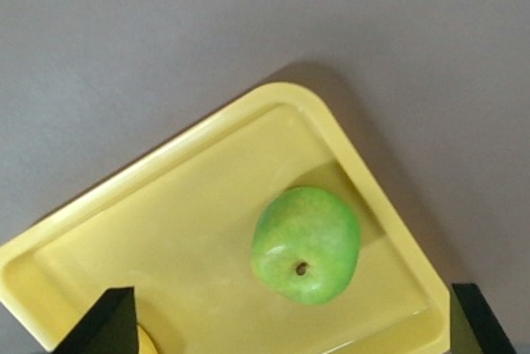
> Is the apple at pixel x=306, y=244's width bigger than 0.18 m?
no
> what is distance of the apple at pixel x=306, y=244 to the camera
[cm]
roughly 35.8 cm
